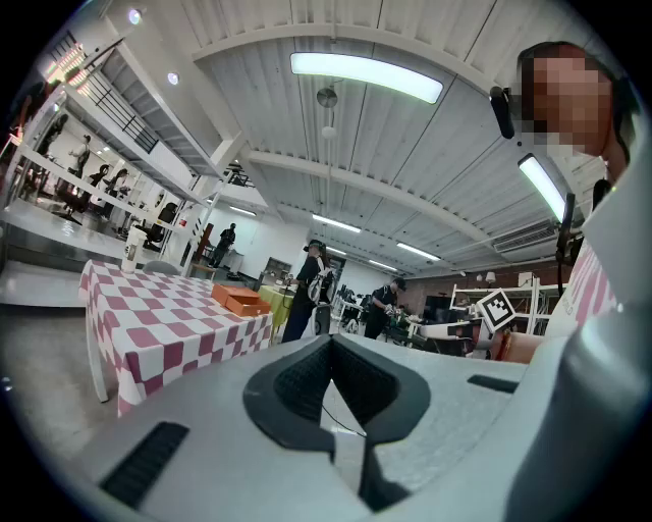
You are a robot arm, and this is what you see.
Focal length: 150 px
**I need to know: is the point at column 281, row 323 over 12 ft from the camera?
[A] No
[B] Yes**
A

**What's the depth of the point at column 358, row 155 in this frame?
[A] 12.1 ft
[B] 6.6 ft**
B

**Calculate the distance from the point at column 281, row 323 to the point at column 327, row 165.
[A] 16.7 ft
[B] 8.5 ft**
B

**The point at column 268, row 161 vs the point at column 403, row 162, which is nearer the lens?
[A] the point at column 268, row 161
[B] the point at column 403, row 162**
B

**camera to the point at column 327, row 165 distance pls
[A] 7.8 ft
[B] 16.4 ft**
A

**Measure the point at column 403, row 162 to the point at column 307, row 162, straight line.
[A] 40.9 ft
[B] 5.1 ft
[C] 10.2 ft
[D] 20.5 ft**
B

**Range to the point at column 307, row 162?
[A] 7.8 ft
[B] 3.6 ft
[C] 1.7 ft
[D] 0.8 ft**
A

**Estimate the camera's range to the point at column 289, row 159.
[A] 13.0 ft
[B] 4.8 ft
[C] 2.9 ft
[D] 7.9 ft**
D

